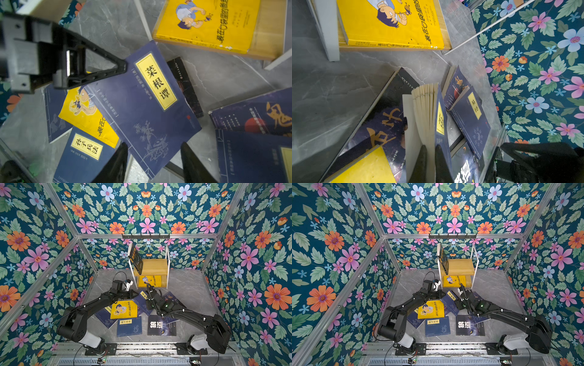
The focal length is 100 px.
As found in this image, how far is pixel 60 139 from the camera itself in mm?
302

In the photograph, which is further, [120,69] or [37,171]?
[37,171]

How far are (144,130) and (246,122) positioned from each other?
19.8cm

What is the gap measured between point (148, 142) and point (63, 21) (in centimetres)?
67.9

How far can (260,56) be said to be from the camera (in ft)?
0.697

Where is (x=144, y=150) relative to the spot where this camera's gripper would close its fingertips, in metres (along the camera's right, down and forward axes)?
(-0.014, 0.050, 0.083)

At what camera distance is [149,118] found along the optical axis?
0.178 m

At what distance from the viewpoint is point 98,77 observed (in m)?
0.145

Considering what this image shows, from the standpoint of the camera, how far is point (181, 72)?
255 millimetres

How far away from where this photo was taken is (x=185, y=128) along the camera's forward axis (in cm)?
19.8

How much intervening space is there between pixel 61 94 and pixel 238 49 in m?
0.503

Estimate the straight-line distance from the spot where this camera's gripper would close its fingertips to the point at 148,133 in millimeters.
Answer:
87

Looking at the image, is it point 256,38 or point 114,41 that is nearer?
point 256,38

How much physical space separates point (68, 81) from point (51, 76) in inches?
0.83

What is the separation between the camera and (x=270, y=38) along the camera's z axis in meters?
0.216

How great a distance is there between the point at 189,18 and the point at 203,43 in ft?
0.248

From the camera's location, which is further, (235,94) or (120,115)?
(235,94)

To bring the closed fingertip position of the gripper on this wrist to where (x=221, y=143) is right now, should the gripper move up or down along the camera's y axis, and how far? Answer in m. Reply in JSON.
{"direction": "down", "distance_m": 0.045}

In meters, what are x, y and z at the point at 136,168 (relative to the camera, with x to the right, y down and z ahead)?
(-0.037, 0.170, 0.233)

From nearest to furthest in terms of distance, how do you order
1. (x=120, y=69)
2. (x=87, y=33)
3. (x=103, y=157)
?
(x=120, y=69), (x=103, y=157), (x=87, y=33)

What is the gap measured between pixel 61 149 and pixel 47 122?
0.098 m

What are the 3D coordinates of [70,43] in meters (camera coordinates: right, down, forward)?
(-0.095, -0.048, 0.119)

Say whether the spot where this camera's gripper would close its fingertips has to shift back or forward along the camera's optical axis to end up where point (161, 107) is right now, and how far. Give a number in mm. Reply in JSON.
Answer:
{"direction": "forward", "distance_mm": 88}

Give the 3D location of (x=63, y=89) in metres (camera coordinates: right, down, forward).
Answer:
(-0.109, 0.002, 0.125)

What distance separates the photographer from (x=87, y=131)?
261 mm

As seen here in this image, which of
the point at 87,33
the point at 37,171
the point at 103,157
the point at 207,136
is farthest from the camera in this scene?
the point at 87,33

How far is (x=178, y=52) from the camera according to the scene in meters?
0.300
